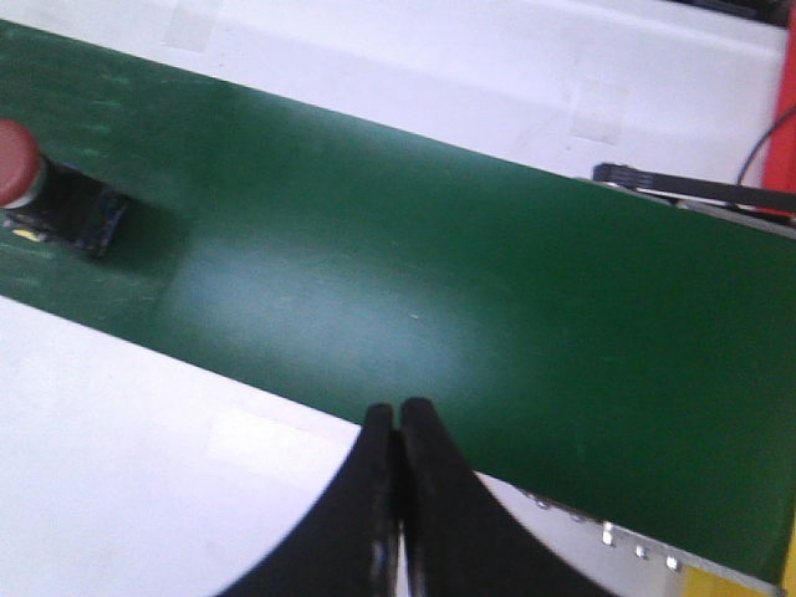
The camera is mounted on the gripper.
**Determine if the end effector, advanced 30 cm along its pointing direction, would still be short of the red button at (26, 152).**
Nope

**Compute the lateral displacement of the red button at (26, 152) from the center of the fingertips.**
My estimate is 0.147 m to the left.

